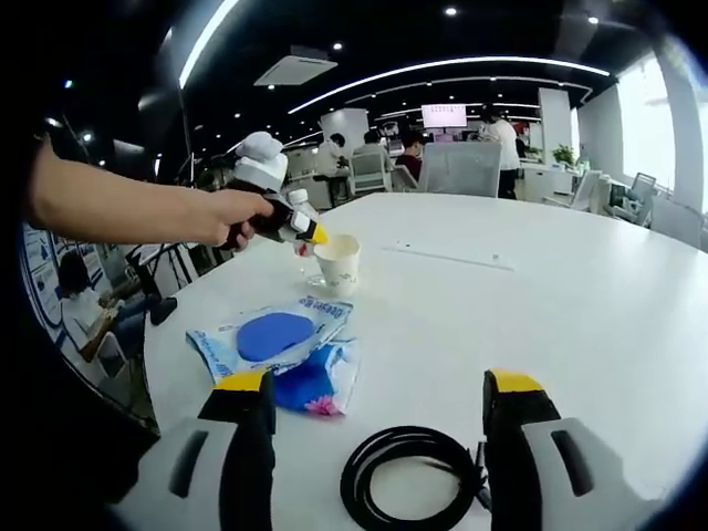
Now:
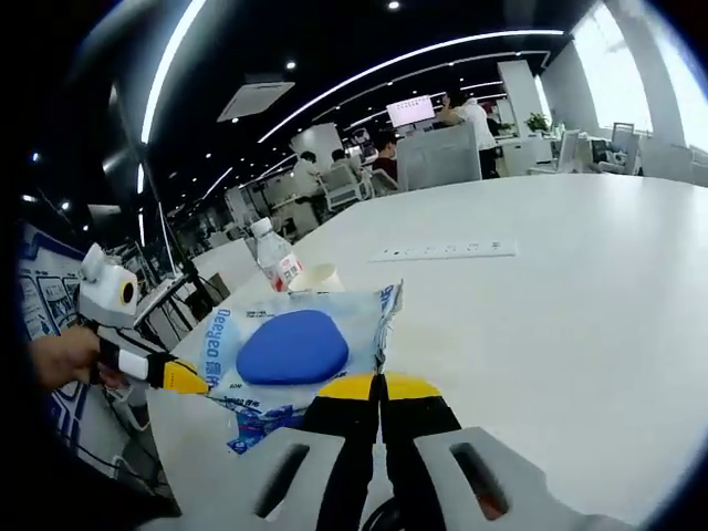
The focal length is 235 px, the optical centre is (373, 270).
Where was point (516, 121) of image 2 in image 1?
[544, 147]
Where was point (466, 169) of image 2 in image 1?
[484, 185]
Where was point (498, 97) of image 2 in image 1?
[532, 121]
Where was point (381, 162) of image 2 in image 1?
[405, 158]
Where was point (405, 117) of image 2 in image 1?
[437, 121]
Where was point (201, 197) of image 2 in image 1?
[221, 154]
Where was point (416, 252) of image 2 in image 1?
[426, 249]
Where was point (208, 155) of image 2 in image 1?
[237, 115]
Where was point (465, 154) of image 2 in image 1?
[486, 170]
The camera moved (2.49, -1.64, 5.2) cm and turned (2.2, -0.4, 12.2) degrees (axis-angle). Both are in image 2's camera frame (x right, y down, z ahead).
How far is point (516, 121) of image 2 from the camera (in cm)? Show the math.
Same point in image 1: (544, 147)
Lens distortion: too large to triangulate
Depth by eye ≈ 347.4 cm
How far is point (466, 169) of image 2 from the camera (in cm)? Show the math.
Same point in image 1: (484, 185)
Lens distortion: too large to triangulate
Depth by eye ≈ 91.1 cm
